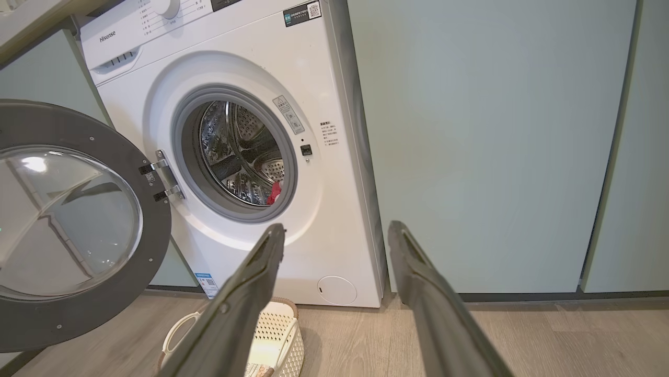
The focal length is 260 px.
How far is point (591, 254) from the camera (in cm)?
50.7
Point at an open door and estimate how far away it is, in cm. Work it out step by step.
Location: (73, 225)
Opposite edges: (85, 114), (85, 332)
Apparent size = 332 - 114 = 218 px
Actual size ≈ 45.1 cm
Depth = focal length * actual size / apparent size = 260 * 45.1 / 218 = 53.8 cm
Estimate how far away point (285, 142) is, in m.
0.557
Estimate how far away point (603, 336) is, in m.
0.528
